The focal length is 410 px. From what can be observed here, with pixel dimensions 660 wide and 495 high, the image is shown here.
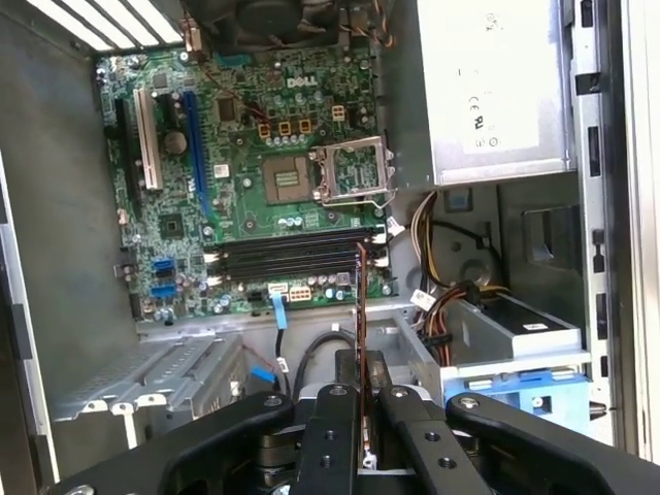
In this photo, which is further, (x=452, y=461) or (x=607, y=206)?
(x=607, y=206)

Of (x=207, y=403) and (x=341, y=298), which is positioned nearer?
(x=207, y=403)

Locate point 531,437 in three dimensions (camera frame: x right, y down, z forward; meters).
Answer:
(0.045, 0.041, 0.090)

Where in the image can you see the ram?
[360, 294]

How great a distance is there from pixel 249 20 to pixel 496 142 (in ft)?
0.573

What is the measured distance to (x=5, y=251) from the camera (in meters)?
0.219

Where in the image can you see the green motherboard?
[249,155]

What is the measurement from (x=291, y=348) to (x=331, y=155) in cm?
18.7

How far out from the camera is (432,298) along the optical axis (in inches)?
13.77

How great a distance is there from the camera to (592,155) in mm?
218

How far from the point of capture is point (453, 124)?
0.225 m

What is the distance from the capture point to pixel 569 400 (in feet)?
0.752

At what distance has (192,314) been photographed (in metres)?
0.379

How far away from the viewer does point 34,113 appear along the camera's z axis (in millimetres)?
281

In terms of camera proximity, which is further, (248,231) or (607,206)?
(248,231)

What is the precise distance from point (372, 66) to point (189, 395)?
0.305 m

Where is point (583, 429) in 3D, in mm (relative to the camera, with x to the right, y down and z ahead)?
(144, 101, 230)

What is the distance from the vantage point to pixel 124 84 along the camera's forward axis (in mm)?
357

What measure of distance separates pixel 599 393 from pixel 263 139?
0.310m
